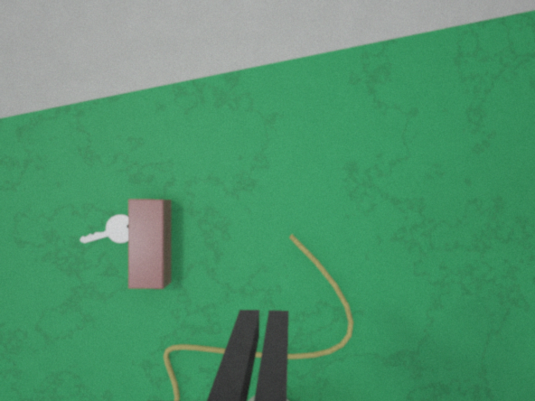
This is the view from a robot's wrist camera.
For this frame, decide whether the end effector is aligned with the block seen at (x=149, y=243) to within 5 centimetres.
no
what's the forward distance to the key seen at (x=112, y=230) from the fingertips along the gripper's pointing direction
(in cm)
roughly 19.9 centimetres
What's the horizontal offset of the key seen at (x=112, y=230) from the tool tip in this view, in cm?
left: 16.5 centimetres
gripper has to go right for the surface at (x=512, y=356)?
yes
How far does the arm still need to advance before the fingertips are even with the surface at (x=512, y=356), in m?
roughly 0.211 metres
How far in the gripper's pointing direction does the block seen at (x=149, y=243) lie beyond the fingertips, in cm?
roughly 17.8 centimetres
